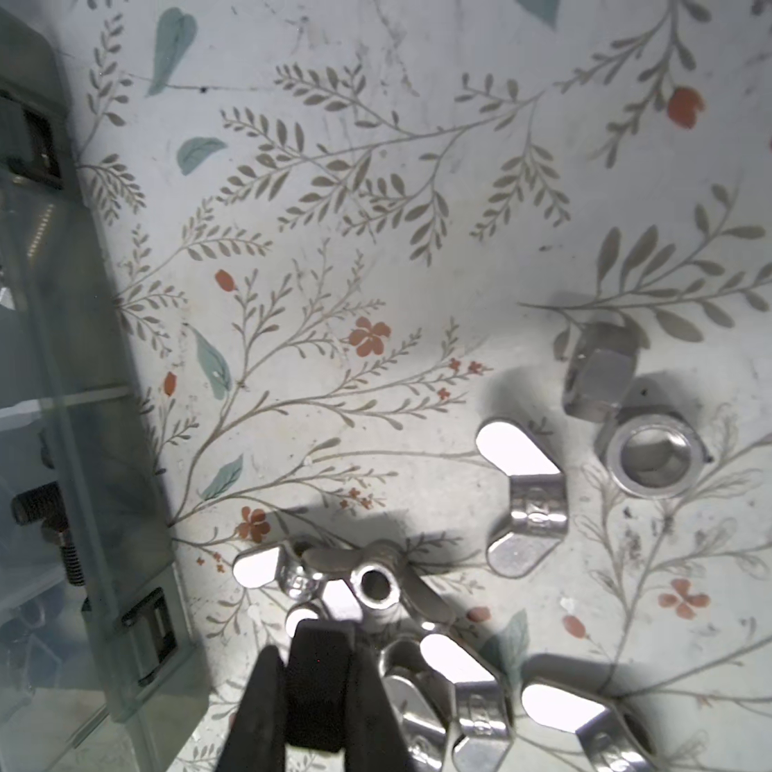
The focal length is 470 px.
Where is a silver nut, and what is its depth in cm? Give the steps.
Location: (649, 449)
Endpoints: (651, 411), (651, 498)
Apparent size = 498 - 411 = 87 px
Real size: about 2.4 cm
Distance = focal length * real size / apparent size = 470 * 2.4 / 87 = 13.0 cm
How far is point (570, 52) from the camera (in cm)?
13.7
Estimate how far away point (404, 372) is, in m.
0.169
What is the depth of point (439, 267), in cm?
15.9
